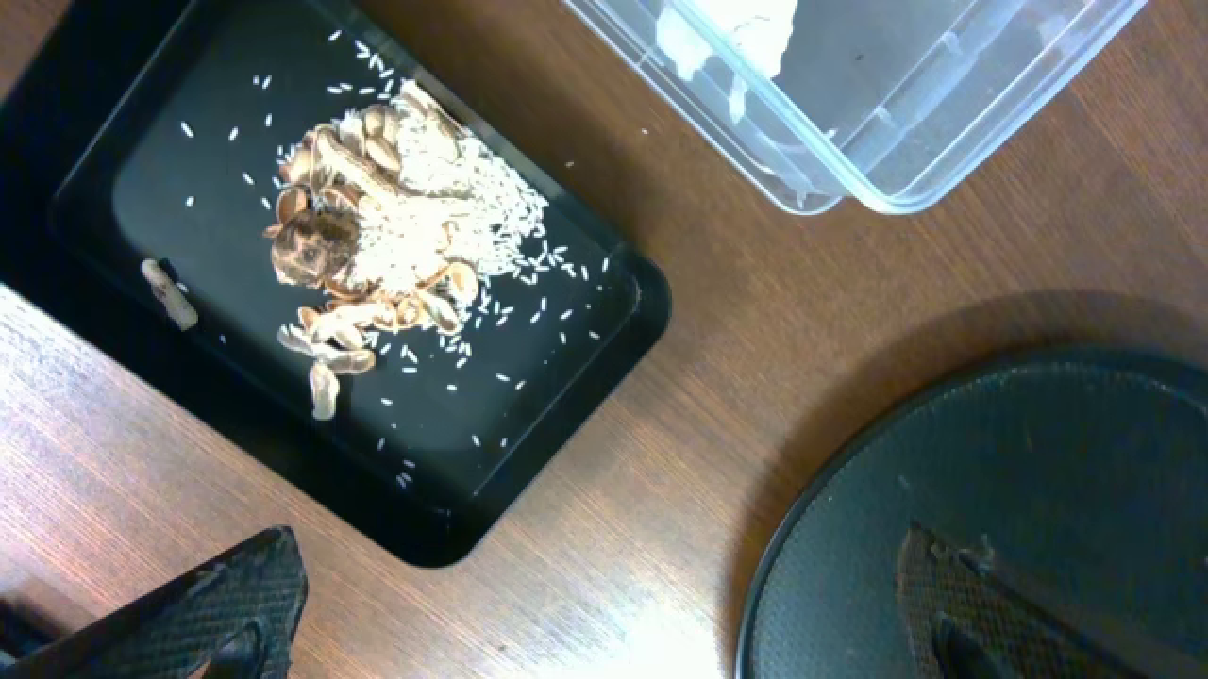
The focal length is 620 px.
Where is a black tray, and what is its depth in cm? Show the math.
Position in the image: (106, 166)
Endpoints: (196, 413), (431, 77)
Size in the image = √((431 − 196)² + (413 − 77)²) = 410 px
Physical size ≈ 19.0 cm
Depth = focal length × physical size / size in the image = 620 × 19.0 / 410 = 28.7 cm
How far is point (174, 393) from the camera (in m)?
0.279
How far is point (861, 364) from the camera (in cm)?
33.8
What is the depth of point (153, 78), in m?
0.283
